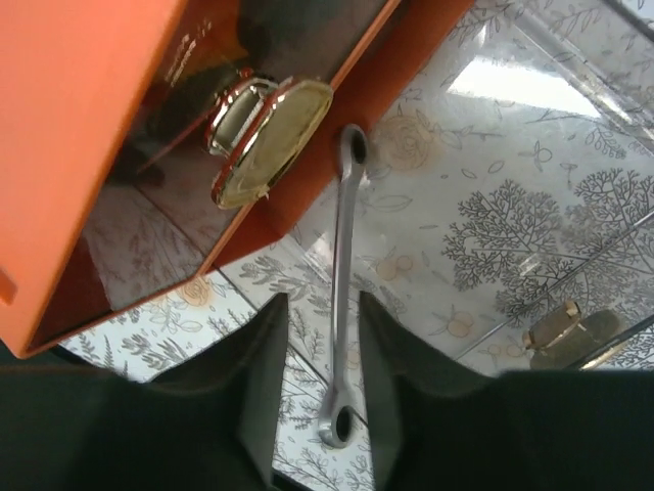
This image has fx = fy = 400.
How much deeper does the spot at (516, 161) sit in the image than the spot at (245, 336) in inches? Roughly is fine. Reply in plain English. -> The extra depth of the spot at (516, 161) over the spot at (245, 336) is 3 inches.
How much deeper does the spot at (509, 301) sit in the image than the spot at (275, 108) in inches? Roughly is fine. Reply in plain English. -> The extra depth of the spot at (509, 301) over the spot at (275, 108) is 4 inches.
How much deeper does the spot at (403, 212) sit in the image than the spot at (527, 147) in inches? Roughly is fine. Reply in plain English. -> The extra depth of the spot at (403, 212) over the spot at (527, 147) is 1 inch.
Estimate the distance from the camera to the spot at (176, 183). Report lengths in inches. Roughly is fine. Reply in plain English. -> Measured from the camera, the spot at (176, 183) is 4 inches away.
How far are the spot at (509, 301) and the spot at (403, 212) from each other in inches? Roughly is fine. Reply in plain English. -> The spot at (403, 212) lies at a distance from the spot at (509, 301) of about 3 inches.
